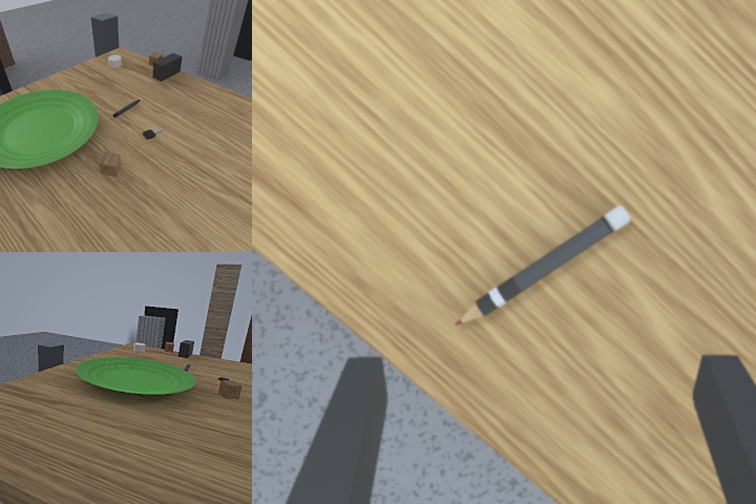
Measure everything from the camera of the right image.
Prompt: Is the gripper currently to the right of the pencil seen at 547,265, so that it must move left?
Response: no

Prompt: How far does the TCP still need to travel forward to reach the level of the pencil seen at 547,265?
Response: roughly 0.132 meters

